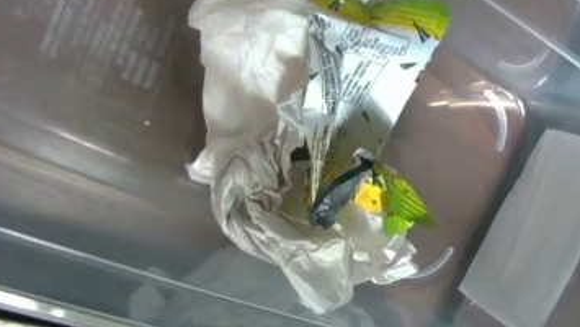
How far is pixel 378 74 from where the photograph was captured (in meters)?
0.190

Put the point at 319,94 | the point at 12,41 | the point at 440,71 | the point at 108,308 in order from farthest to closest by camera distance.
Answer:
the point at 440,71 > the point at 12,41 > the point at 319,94 > the point at 108,308

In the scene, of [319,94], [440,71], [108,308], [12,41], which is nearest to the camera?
[108,308]

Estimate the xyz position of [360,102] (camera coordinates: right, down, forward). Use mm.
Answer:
(26, -22, 195)

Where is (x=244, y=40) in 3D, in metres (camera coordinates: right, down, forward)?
(-0.015, -0.042, 0.187)

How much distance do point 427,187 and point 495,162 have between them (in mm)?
39

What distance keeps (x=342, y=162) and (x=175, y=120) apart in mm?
74

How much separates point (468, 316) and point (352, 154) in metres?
0.123

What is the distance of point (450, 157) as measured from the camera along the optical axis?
25.1 centimetres

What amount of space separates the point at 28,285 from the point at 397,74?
13.1 cm

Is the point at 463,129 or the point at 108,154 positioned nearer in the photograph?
the point at 108,154

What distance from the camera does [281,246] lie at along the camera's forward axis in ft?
0.592

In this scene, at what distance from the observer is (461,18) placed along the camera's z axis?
0.197 metres

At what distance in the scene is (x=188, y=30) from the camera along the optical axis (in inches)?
8.42

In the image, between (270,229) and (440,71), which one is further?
(440,71)

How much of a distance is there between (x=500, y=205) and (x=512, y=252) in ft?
0.095

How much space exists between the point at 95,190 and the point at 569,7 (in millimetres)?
181

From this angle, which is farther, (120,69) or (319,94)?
(120,69)

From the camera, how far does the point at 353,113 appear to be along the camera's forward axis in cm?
19.3

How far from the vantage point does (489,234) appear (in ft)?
0.834

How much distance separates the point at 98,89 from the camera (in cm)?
21.1

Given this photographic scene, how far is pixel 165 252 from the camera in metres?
0.229

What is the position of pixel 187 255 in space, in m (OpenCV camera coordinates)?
(-0.043, 0.040, 0.232)
